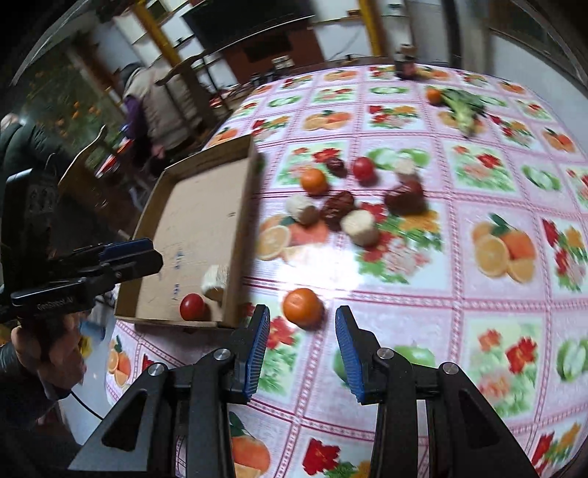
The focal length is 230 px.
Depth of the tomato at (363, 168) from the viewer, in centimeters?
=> 24.4 cm
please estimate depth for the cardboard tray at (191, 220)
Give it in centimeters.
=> 32.6 cm
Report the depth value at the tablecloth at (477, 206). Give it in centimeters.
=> 19.4 cm
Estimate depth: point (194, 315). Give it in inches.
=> 8.6 in
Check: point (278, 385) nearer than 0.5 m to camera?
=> Yes
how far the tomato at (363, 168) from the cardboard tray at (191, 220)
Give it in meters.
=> 0.262 m
